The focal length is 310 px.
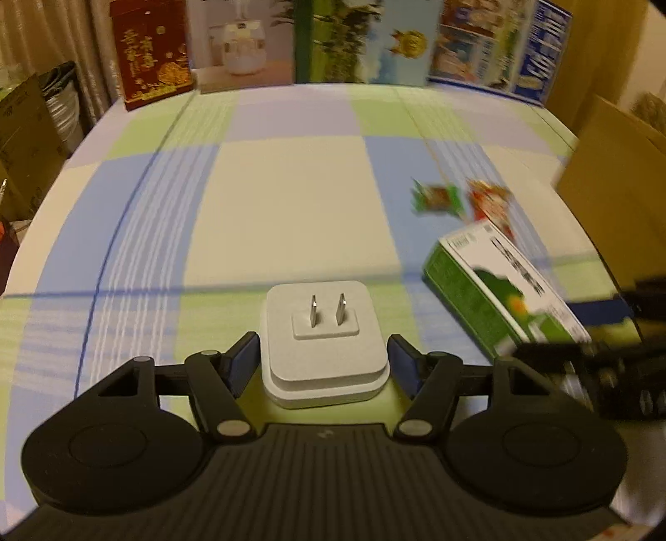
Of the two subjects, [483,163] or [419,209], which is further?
[483,163]

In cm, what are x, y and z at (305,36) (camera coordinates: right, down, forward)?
(-2.5, -29.0, 31.9)

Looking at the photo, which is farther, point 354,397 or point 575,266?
point 575,266

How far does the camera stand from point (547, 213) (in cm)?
25.2

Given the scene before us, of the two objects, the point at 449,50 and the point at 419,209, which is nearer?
the point at 419,209

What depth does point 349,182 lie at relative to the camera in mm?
252

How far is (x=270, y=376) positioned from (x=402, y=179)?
0.20 meters

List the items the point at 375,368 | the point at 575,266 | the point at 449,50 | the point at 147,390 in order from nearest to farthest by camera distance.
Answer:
1. the point at 147,390
2. the point at 375,368
3. the point at 575,266
4. the point at 449,50

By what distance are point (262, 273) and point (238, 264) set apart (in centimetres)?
1.8

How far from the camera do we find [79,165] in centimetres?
26.2

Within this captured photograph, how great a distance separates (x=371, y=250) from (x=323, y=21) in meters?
0.31

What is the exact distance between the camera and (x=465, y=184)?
0.26m

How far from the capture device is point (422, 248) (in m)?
0.21

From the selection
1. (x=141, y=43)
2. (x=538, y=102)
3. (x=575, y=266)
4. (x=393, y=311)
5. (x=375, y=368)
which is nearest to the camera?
(x=375, y=368)

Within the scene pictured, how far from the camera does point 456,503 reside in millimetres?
38

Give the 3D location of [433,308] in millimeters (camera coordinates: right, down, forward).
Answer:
(68, 28, 186)

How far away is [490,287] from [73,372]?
259 mm

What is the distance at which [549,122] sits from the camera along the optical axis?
15.97 inches

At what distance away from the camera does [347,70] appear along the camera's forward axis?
36.7cm

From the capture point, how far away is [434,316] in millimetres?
182

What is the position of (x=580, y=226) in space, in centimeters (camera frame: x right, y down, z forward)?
(27.1, -4.0, 24.7)

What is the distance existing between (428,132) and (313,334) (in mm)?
282

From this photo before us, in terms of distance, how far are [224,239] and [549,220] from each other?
29.3 centimetres
